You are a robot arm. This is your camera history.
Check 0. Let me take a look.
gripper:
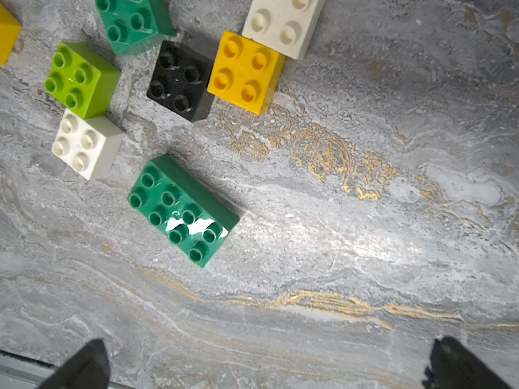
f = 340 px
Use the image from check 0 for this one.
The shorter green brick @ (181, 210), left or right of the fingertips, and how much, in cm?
left by 5.8

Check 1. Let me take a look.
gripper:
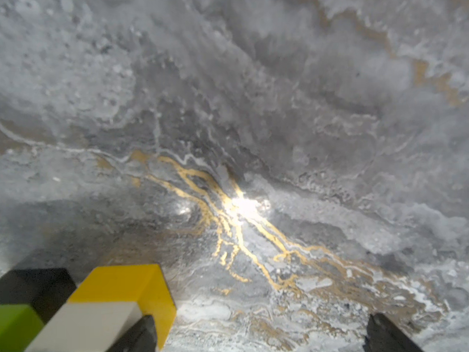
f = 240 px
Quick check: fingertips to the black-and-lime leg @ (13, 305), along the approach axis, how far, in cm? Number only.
0.5

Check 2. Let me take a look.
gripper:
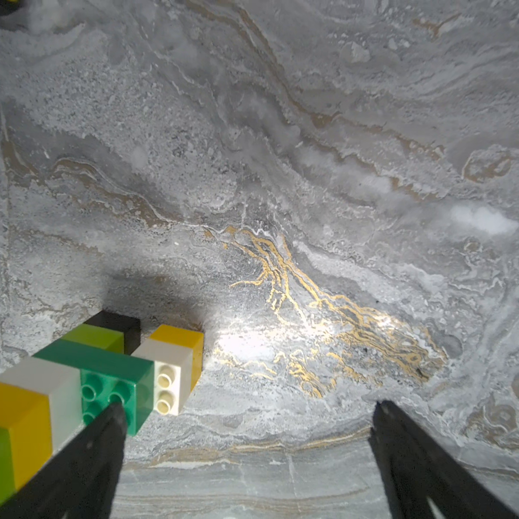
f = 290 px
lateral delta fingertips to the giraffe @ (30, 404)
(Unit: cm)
left by 10.5

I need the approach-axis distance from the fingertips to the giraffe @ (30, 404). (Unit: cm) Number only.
2.8

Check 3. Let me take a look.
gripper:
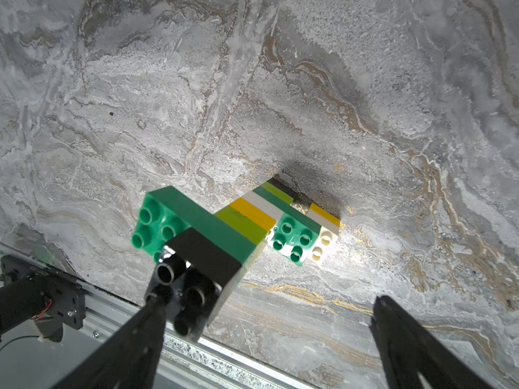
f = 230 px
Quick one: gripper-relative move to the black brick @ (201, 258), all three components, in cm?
left by 3.5, up by 0.5, forward by 2.2

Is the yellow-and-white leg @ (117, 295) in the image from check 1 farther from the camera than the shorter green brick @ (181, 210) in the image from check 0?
No

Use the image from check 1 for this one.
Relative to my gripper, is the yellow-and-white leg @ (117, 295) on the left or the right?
left

